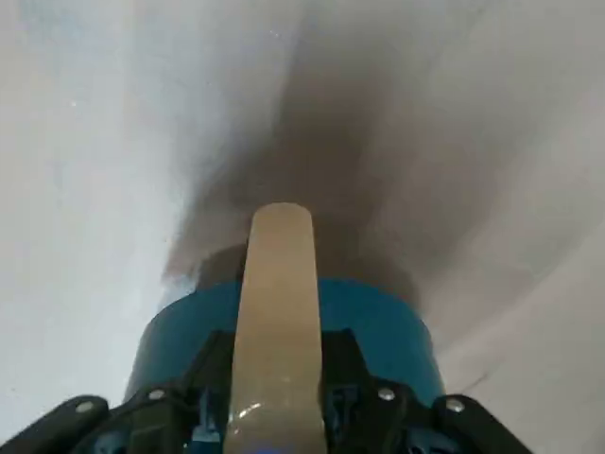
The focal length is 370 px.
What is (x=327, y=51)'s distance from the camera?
17.8cm

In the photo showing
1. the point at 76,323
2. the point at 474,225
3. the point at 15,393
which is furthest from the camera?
the point at 15,393

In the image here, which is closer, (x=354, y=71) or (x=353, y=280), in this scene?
(x=354, y=71)

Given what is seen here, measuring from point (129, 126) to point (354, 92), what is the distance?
12.2 centimetres

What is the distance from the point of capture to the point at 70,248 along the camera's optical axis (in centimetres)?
24.8

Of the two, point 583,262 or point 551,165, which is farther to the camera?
point 583,262

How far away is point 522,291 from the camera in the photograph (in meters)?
0.295

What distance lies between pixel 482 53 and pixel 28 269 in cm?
31.9

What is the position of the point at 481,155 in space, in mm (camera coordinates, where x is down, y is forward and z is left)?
(-45, 217, -105)

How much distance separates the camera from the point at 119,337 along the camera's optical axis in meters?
0.312

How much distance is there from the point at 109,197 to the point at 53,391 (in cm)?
26.3

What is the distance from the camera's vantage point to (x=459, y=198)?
0.236 m

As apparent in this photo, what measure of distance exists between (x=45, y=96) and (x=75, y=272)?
0.427ft

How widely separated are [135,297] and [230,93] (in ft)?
0.588

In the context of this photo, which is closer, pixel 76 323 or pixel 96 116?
pixel 96 116

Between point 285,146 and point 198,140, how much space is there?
4.9cm

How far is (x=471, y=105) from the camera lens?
0.197 m

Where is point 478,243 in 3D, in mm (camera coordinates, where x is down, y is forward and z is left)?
(9, 261, -124)

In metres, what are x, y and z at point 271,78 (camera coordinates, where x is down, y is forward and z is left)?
(-0.077, 0.185, 0.017)

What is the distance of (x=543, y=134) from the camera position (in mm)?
209

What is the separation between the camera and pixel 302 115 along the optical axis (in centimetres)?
19.8

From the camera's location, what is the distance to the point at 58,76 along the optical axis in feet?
0.590

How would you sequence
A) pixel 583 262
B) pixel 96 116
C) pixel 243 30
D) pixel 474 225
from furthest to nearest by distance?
pixel 583 262, pixel 474 225, pixel 96 116, pixel 243 30
